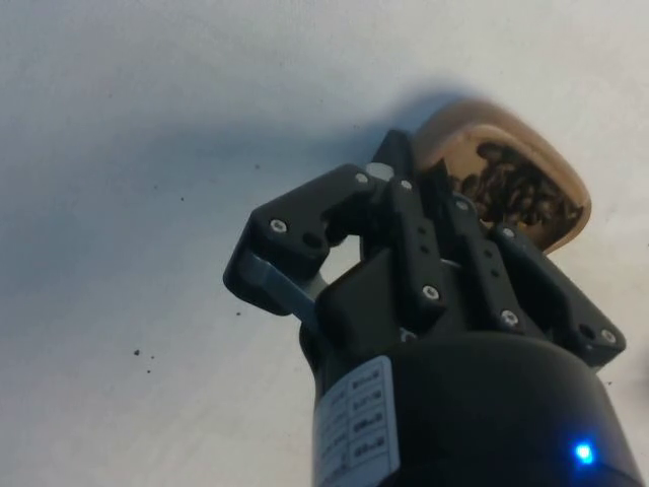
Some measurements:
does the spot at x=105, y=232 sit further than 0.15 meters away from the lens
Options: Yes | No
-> Yes
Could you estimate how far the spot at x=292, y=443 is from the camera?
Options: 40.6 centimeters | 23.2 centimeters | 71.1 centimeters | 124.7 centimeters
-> 40.6 centimeters
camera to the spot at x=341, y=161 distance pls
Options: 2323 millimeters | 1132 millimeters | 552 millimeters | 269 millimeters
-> 269 millimeters
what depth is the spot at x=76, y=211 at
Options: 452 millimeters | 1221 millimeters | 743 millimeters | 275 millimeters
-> 275 millimeters
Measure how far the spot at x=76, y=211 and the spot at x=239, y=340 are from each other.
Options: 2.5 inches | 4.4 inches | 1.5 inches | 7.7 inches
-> 4.4 inches
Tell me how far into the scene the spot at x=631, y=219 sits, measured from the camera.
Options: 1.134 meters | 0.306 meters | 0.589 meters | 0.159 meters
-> 0.306 meters
